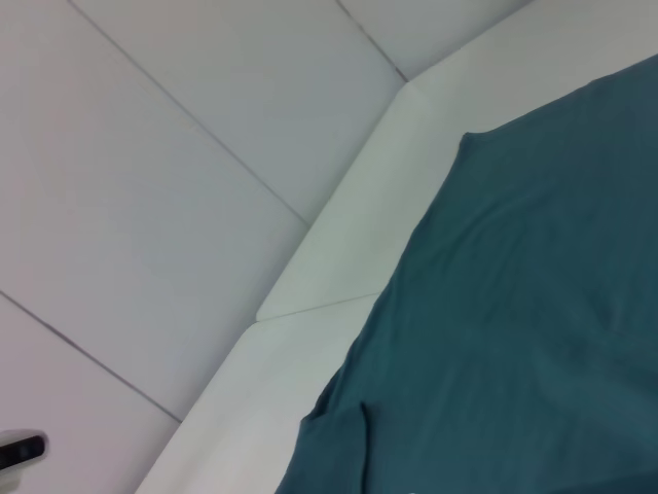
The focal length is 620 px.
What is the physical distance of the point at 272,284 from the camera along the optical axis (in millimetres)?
1121

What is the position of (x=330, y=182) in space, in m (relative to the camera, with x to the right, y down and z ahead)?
(-0.009, -0.135, 1.231)

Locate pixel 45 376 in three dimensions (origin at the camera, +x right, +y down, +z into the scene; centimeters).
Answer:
(-41.7, 18.1, 90.7)

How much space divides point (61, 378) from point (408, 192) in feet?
1.869

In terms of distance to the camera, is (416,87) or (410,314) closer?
(410,314)

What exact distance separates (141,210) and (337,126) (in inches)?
17.54

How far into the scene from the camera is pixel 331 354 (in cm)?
69.6

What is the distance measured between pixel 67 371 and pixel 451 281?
2.039 ft

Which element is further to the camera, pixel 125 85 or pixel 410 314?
pixel 125 85

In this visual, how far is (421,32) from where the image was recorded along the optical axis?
1228mm

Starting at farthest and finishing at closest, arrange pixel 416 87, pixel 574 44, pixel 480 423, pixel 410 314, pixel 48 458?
1. pixel 416 87
2. pixel 48 458
3. pixel 574 44
4. pixel 410 314
5. pixel 480 423

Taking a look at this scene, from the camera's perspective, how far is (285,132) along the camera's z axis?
1.193 metres

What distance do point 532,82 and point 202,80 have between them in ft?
1.944

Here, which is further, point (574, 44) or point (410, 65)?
point (410, 65)

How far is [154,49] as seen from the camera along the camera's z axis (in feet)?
3.516

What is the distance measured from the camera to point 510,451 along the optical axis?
391mm

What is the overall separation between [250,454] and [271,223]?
540 millimetres

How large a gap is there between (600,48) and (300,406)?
1.672 ft

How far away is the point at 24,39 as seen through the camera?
0.957 m

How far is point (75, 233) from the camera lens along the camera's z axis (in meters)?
0.958

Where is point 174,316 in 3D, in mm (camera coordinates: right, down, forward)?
(-262, 107, 1020)

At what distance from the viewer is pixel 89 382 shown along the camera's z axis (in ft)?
3.077

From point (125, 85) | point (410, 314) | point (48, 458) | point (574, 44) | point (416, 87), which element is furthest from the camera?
point (416, 87)
